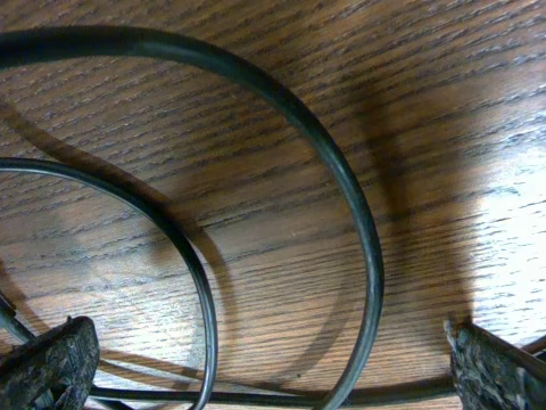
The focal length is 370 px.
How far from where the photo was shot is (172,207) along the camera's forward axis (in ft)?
0.309

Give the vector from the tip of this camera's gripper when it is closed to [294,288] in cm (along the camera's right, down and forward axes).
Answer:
(0.5, -1.2, 0.4)

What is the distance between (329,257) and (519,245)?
4.3cm

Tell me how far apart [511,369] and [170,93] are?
0.295ft

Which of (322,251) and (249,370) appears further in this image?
(249,370)

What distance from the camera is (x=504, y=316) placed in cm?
9.0

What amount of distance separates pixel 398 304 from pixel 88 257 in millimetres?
88

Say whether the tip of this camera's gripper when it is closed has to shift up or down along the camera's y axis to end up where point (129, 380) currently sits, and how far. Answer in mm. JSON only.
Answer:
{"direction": "down", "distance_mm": 28}

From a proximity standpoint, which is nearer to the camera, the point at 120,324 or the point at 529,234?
the point at 529,234

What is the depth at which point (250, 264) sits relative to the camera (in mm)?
98

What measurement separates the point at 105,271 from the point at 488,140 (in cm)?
10.5

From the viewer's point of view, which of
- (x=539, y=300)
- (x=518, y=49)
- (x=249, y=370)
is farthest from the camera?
(x=249, y=370)

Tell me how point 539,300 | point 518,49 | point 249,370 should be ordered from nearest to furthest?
point 518,49
point 539,300
point 249,370

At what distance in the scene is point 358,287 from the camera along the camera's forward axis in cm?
9.5

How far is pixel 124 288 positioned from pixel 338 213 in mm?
69

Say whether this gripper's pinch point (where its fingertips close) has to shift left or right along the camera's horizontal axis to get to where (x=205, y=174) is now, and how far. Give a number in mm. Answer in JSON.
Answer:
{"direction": "left", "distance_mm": 17}

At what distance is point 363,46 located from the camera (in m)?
0.069

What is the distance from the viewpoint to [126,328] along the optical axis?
11.9cm

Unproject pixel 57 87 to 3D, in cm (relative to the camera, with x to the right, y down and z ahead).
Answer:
(-5.0, -2.7, 8.6)

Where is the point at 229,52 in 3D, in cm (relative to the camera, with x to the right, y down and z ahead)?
(-0.9, -3.1, 7.4)

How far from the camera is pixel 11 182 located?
101 millimetres

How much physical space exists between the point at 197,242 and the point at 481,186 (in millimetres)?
69

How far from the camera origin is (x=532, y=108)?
0.069m

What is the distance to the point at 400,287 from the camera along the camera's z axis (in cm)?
9.2

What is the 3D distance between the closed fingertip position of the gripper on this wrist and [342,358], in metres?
0.025

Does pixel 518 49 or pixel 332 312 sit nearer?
pixel 518 49

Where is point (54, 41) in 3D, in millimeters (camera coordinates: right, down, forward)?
(-46, -35, 78)
